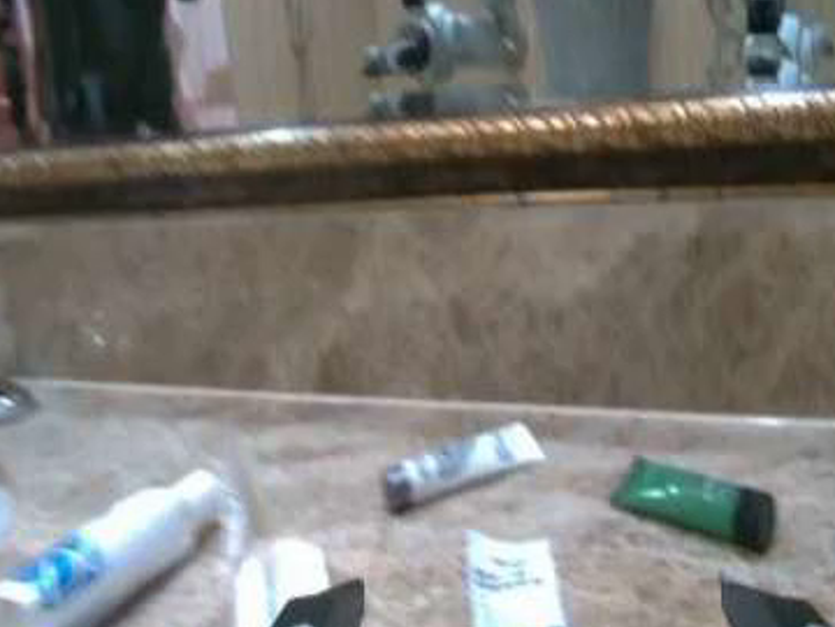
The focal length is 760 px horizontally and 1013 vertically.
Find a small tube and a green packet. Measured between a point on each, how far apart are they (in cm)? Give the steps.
Small tube: at (506, 449), depth ~ 53.7 cm
Green packet: at (687, 500), depth ~ 45.4 cm
Difference in the image plane ~ 10.9 cm
Depth difference = 53.7 - 45.4 = 8.3 cm
Total distance = sqrt(difference in the image plane**2 + depth difference**2) = sqrt(10.9**2 + 8.3**2) = 13.7 cm
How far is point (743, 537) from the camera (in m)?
0.428
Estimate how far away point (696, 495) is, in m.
0.450
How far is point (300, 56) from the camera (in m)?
2.534
